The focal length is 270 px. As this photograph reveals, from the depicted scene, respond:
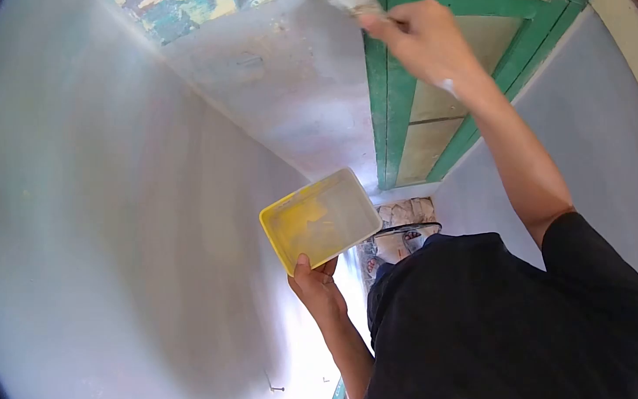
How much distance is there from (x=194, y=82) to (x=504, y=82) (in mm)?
640

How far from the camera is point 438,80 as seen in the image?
0.21 metres

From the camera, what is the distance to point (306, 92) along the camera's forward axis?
1.546ft

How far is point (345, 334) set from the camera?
0.39m

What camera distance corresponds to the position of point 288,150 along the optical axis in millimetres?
766

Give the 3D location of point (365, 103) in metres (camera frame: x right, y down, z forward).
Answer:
(0.094, -0.205, 0.539)

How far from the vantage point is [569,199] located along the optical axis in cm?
24.6

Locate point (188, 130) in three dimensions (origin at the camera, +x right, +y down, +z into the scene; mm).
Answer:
(-214, -107, 390)

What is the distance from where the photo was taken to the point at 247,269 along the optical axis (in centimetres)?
48.1

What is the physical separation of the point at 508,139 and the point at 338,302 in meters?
0.33

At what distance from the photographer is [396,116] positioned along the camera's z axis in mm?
647

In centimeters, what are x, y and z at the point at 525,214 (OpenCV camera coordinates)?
(28.5, 2.3, 29.5)

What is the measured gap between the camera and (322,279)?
1.437 ft

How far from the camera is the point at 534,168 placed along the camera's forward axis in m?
0.23

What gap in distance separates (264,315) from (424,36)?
20.18 inches

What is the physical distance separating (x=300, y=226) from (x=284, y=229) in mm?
31
